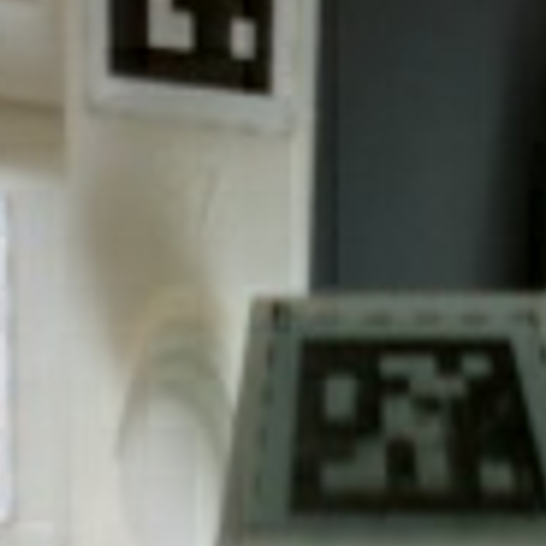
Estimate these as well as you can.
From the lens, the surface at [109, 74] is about 113 mm away.
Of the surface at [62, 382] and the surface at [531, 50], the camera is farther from the surface at [531, 50].
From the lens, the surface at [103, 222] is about 116 mm away.
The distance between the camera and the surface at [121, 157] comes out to 115 mm.
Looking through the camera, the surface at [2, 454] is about 120 mm away.
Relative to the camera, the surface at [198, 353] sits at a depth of 113 mm.
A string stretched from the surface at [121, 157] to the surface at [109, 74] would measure 6 mm.
